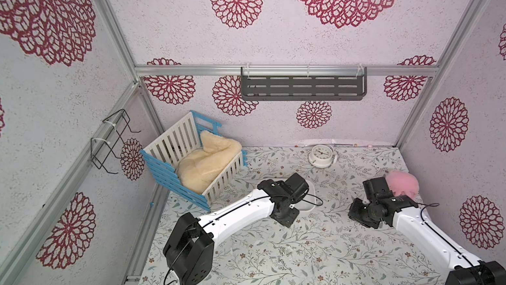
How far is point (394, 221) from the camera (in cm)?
59.4
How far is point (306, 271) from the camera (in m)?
0.852
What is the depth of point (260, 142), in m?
1.260
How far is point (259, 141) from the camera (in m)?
1.255
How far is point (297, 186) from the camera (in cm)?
66.3
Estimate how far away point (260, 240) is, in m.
0.927
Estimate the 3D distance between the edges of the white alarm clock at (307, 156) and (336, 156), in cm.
13.8
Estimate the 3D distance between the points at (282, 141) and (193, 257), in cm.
88.6
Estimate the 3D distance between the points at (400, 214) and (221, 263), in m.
0.618
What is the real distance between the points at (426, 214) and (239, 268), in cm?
78.4
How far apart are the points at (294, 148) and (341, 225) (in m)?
0.473
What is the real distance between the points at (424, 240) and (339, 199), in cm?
53.2
